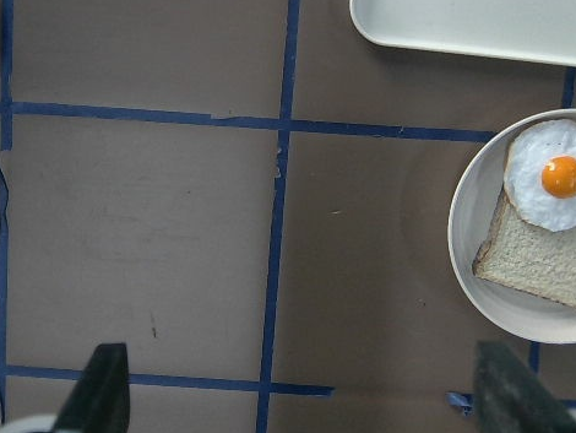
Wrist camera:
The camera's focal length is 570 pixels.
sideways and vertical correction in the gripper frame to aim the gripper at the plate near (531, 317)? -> Right: 0.226 metres, down: 0.120 metres.
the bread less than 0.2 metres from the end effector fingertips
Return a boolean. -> False
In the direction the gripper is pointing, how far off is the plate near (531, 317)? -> 0.319 metres.
